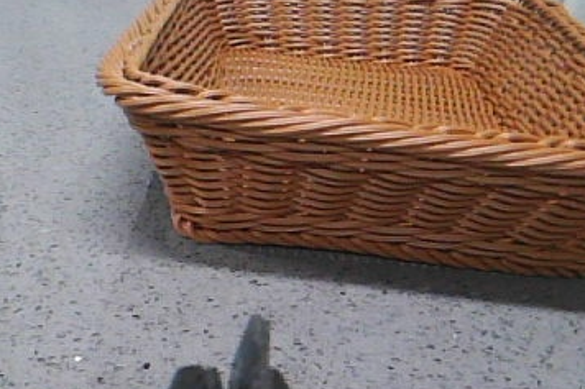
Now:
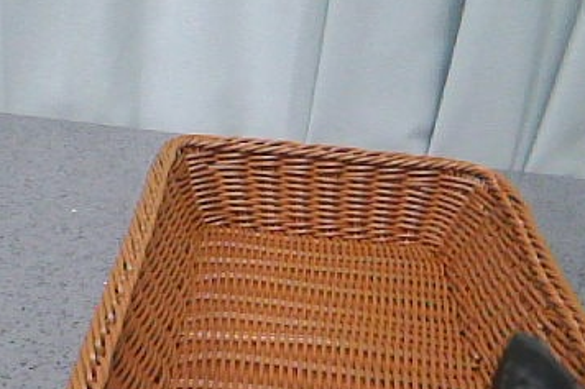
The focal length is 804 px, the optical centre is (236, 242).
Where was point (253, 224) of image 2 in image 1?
[279, 48]
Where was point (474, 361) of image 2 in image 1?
hidden
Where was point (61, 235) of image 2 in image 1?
[82, 54]
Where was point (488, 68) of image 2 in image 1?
out of view
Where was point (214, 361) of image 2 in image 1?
hidden
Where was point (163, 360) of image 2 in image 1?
hidden
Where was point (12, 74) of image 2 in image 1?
out of view
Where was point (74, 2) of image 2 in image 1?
out of view
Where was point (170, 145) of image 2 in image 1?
out of view
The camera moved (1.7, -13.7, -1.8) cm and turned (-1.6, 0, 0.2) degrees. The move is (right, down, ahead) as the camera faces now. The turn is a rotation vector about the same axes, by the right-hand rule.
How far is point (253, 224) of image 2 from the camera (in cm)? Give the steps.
Same point in image 1: (279, 48)
Lens distortion: small
Corrected for the turn = (279, 48) rotated by (1.6, 0, -0.2) degrees = (279, 24)
Parallax in y = 24 − 224 = -200 px
Pixels from centre = 24 − 242 = -218 px
Depth = (focal length × move down − pixels from centre × move ahead) / parallax = (804 × (-13.7) − (-218) × (-1.8)) / (-200) = (-11014.8 − 392.4) / (-200) = -11407.2 / (-200) = 57.0 cm
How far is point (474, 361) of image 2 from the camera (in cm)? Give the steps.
Same point in image 1: hidden, so can't triangulate
Depth ≈ 45.8 cm
